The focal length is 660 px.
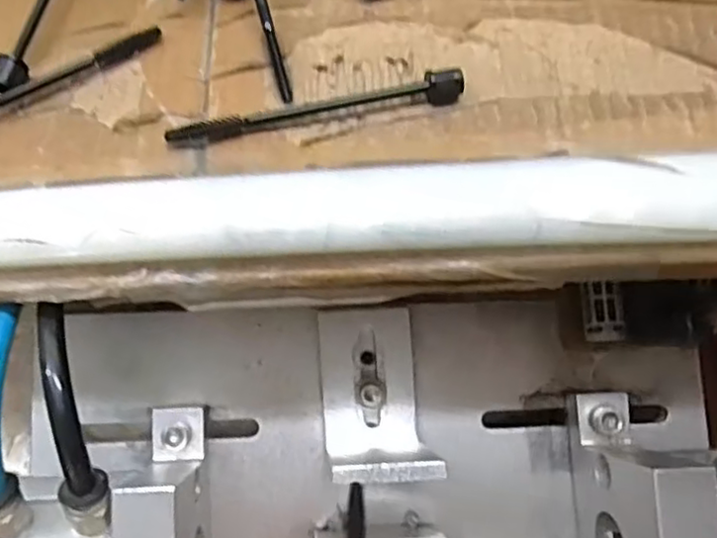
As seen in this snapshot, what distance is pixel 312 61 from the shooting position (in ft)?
0.770

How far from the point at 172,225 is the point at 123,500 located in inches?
3.35

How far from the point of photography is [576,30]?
0.785ft

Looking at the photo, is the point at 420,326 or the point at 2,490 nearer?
the point at 2,490

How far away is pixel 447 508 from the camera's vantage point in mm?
270

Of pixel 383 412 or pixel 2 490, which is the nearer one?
pixel 2 490

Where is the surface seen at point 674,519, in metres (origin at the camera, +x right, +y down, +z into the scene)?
(0.096, 0.077, 0.210)

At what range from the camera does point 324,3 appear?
24.6 centimetres

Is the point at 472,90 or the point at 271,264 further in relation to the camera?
the point at 472,90

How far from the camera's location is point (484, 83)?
0.755ft

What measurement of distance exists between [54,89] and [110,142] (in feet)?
0.106

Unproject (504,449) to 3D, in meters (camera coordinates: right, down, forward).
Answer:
(0.059, 0.074, 0.275)

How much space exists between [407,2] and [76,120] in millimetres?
128

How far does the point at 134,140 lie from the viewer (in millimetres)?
220

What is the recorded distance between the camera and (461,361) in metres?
0.280

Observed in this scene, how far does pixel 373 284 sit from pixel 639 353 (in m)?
0.139

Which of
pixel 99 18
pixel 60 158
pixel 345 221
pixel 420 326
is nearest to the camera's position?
pixel 345 221

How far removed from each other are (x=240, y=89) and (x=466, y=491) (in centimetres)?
18.0

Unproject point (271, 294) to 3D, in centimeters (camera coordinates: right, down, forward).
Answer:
(-2.7, 0.8, 20.6)

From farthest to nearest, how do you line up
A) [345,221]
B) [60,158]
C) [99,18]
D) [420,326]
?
[420,326] → [99,18] → [60,158] → [345,221]

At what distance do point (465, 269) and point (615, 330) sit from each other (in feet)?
0.302

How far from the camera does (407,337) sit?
0.271 meters

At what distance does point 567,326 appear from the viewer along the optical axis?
0.282 m
